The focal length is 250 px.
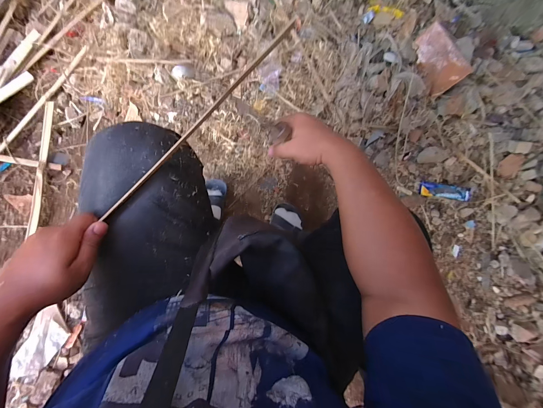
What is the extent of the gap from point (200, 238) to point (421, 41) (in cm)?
98.4

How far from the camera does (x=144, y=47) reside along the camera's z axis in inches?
30.08

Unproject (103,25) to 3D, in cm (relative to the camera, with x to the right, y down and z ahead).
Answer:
(-51.1, -54.0, 76.7)

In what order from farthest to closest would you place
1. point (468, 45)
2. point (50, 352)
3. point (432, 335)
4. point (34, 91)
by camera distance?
point (468, 45) > point (34, 91) > point (50, 352) > point (432, 335)

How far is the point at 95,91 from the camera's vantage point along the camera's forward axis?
75.4cm

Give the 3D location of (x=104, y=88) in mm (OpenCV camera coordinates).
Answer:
(-492, -341, 745)

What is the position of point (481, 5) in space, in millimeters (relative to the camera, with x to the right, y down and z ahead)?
(837, -788, 1007)

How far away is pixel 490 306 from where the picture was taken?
0.870m

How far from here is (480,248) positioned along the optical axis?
35.00 inches

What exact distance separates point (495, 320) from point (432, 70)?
876mm

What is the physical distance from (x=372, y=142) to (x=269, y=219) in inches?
17.44

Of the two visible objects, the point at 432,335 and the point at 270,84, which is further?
the point at 270,84

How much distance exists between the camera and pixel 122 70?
2.428 ft

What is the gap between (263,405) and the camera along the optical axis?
230 mm

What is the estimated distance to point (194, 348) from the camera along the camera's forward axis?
0.840ft

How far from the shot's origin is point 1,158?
2.307ft

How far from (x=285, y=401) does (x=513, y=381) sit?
1027 millimetres

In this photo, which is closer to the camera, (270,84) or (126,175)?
(126,175)

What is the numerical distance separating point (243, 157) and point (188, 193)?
1.439 ft

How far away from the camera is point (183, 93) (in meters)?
0.782

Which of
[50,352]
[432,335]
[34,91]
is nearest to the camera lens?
[432,335]

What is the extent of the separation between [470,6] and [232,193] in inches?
45.71

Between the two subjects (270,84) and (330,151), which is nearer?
(330,151)
